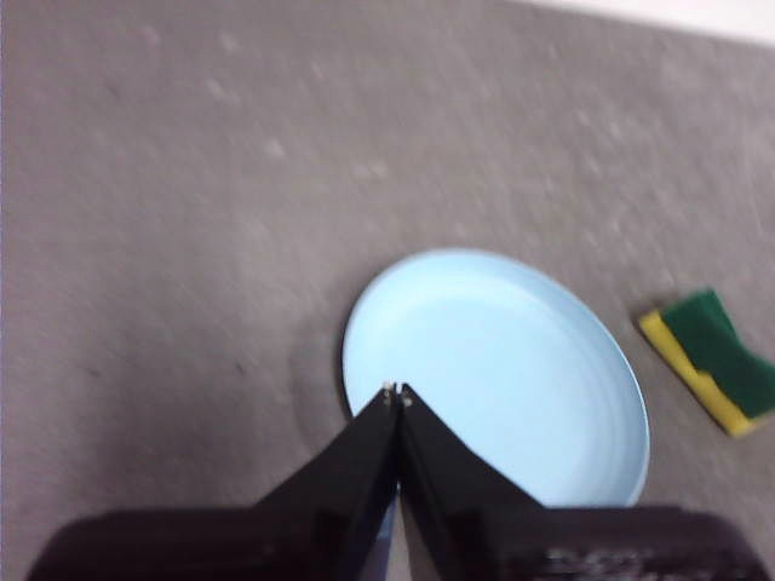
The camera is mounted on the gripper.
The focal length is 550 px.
> Checking alignment with the plate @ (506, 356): does the arm go left or right?
[1] right
[2] left
[1]
> Looking down the gripper's axis, how far ahead of the tips is the sponge?
[1] 57.7 cm
[2] 123.4 cm
[3] 27.0 cm
[3]
> how far ahead of the gripper tips is the plate along its axis
[1] 22.2 cm
[2] 73.3 cm
[3] 40.4 cm
[1]
> In which direction and by how much should the end effector translate sideways to align with the sponge?
[1] 22.7 cm to the left
[2] 22.7 cm to the right
[2]
